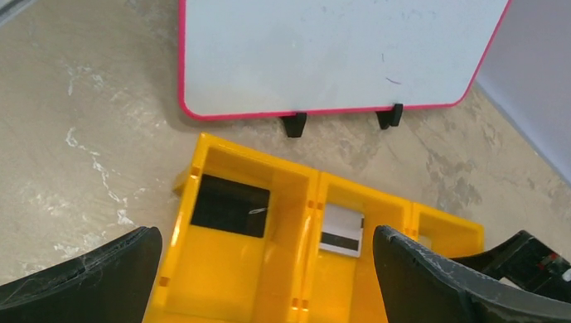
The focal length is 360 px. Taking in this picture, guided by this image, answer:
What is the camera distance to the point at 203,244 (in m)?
0.354

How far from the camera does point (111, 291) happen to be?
0.340 ft

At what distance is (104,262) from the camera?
0.100m

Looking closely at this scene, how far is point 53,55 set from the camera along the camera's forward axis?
33.5cm

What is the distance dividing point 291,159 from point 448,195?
265 millimetres

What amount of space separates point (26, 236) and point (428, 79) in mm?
476

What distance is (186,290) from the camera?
33.7 cm

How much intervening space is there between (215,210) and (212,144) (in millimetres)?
82

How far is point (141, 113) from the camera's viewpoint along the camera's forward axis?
35.9 cm

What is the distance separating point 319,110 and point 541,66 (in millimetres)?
408

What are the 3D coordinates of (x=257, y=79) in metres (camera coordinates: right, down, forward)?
(-0.029, -0.083, 0.364)

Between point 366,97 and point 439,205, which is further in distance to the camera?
point 439,205

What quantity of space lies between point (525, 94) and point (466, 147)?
0.163 metres

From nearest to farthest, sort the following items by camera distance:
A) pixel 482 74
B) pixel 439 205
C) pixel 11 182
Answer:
1. pixel 11 182
2. pixel 439 205
3. pixel 482 74

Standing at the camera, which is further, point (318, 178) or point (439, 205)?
point (439, 205)

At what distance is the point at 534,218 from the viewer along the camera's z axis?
61.2cm

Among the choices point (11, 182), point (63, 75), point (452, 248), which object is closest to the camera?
point (11, 182)

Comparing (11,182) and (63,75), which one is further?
(63,75)

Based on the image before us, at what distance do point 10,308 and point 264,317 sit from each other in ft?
0.956

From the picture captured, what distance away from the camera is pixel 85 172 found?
324 millimetres

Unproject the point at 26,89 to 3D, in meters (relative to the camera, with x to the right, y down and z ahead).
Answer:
(-0.233, -0.065, 0.319)

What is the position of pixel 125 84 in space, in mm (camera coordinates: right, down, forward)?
(-161, -77, 359)

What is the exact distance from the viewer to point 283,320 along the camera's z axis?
11.53 inches
